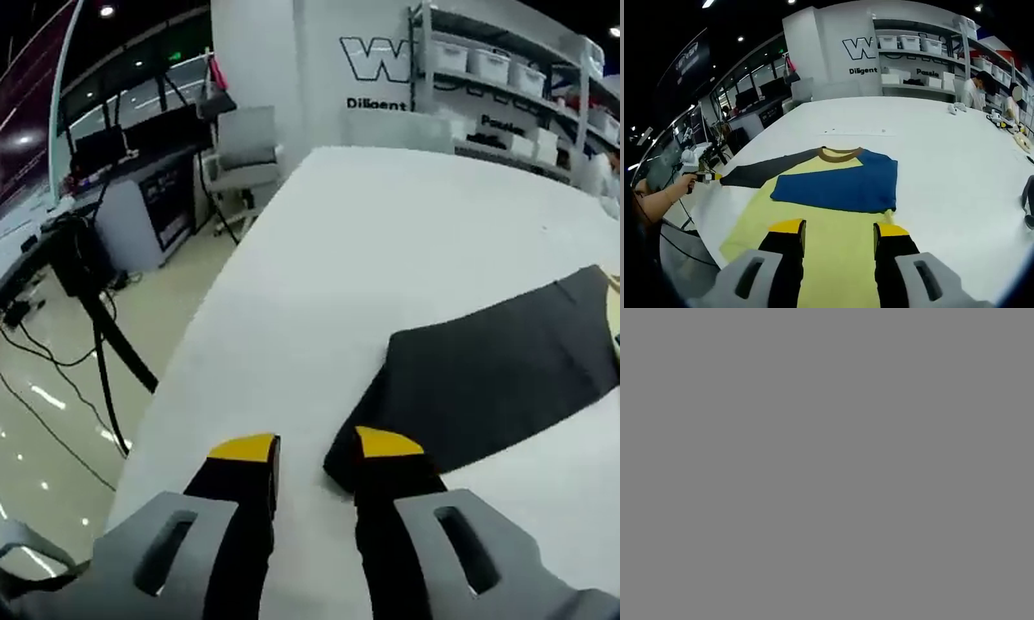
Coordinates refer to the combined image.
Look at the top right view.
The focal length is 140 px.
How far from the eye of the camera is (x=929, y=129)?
1.438ft

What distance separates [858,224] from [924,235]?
126 millimetres

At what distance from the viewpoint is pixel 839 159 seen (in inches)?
14.92

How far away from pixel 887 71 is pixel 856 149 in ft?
6.661

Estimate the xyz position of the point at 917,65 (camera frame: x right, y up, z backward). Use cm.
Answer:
(148.2, 174.3, -166.7)

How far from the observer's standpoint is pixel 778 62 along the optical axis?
2.693 meters

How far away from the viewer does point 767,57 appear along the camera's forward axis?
2.617m

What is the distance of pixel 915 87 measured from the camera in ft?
4.893

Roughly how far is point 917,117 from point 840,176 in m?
0.496

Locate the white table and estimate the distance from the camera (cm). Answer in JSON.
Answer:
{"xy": [944, 148], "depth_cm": 33.7}

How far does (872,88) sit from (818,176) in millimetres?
2503

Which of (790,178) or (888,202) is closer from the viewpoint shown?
(888,202)

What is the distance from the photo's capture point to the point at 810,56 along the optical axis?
190.6cm

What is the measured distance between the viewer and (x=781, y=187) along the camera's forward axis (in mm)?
328

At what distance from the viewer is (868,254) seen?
175 millimetres

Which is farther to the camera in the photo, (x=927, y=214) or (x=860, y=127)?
(x=860, y=127)

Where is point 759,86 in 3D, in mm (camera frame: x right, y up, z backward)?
(-2165, 2111, -2961)

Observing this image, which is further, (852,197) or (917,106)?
(917,106)
